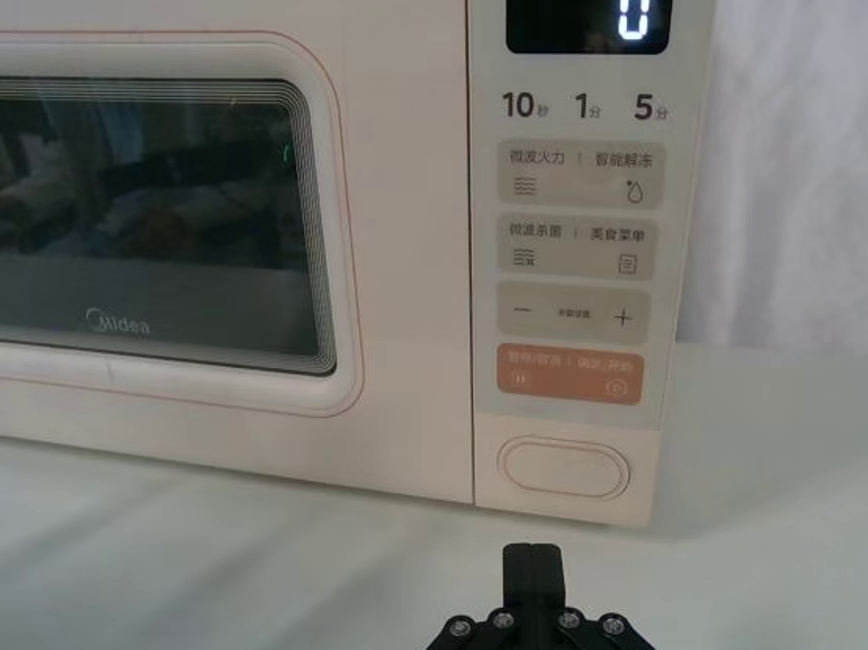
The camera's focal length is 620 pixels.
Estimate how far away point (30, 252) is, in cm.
28.8
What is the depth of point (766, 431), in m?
0.375
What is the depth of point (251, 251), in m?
0.265
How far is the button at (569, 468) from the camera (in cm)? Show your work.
True span ≈ 5.6 cm
Opposite edges: (498, 460), (627, 475)
Apparent span = √((627 - 498)² + (475 - 460)²) = 130 px
Distance from the camera = focal length · true span / apparent span = 620 · 5.6 / 130 = 26.7 cm
